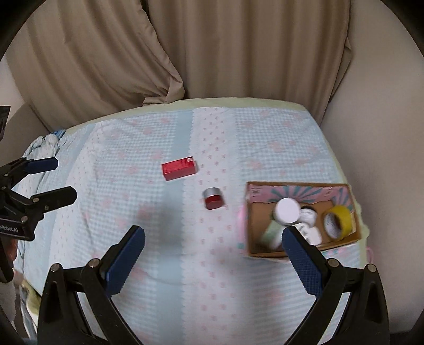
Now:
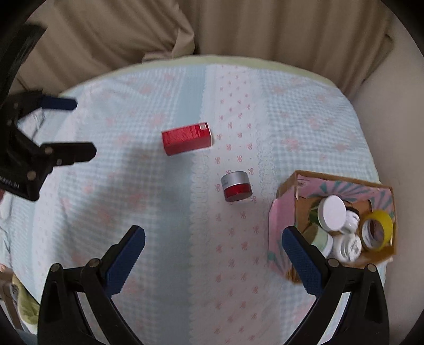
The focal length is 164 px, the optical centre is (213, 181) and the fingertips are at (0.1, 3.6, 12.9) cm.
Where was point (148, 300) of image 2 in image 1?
[150, 283]
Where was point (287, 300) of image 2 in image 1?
[257, 280]
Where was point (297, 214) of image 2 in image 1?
[253, 214]
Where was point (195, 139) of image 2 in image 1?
[184, 169]
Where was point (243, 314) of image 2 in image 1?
[223, 292]
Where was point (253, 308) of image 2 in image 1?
[230, 287]
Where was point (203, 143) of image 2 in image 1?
[190, 171]
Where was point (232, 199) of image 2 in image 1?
[210, 207]
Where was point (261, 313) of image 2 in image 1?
[237, 291]
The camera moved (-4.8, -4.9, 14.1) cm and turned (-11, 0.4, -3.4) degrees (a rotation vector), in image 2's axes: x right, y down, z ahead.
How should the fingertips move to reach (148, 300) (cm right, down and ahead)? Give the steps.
In image 1: (150, 283)
Lens distortion: too large to triangulate
Depth by eye ≈ 23.7 cm
Right of the camera ≈ -12.7 cm
Down from the camera ≈ 23.3 cm
From the fingertips = (right, down, depth) - fingertips = (-12.7, 23.3, 23.7) - (0.1, 3.6, 12.9) = (-12.8, 19.7, 10.8) cm
Is that point where the fingertips would close? no
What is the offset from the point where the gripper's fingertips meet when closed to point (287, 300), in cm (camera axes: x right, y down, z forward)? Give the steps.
In image 1: (257, 280)
Lens distortion: too large to triangulate
Depth by eye ≈ 22.9 cm
Right of the camera ≈ 14.4 cm
Down from the camera ≈ 23.0 cm
From the fingertips = (right, down, depth) - fingertips = (14.4, 23.0, 22.9) - (0.1, 3.6, 12.9) = (14.3, 19.4, 10.0) cm
Is that point where the fingertips would close? no
